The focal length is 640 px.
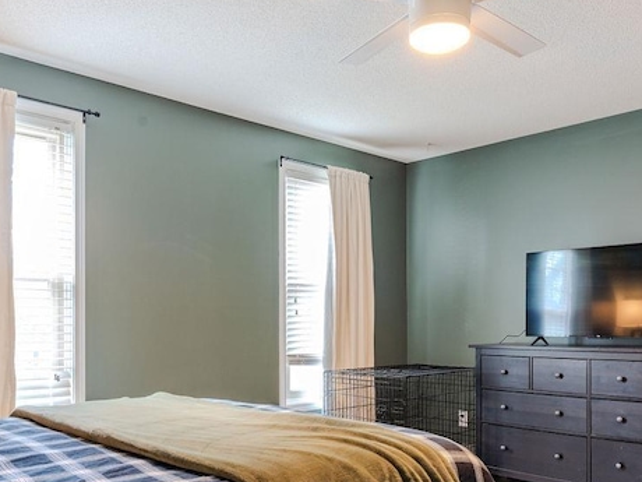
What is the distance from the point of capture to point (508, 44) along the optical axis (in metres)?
2.63

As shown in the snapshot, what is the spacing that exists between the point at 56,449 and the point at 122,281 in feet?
6.57

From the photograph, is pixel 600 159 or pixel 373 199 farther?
pixel 373 199

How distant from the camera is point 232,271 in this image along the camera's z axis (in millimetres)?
4376

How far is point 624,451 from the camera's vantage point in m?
3.77

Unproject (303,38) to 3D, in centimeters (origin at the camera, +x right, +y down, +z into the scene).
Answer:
(-9, -101, 325)

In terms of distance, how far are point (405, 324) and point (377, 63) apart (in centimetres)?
283

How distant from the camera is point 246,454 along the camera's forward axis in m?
1.61

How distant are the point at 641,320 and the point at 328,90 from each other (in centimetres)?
239

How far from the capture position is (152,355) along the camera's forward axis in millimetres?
3874

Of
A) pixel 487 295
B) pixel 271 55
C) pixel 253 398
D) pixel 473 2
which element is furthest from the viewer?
pixel 487 295

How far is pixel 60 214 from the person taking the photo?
3549 millimetres

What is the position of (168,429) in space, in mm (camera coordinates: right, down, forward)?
(-476, 587, 1973)

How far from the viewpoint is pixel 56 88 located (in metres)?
3.58

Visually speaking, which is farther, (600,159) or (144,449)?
(600,159)

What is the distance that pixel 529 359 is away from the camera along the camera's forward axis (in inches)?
167

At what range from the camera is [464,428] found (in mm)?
5167

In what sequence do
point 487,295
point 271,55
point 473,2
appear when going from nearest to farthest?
1. point 473,2
2. point 271,55
3. point 487,295

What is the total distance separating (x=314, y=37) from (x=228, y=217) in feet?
5.10

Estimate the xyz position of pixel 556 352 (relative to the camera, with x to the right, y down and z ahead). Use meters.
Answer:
(1.49, 0.71, 4.11)

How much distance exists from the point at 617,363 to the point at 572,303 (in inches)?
23.0

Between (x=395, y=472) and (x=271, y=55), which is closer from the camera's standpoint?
(x=395, y=472)

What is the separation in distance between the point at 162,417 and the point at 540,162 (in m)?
3.75
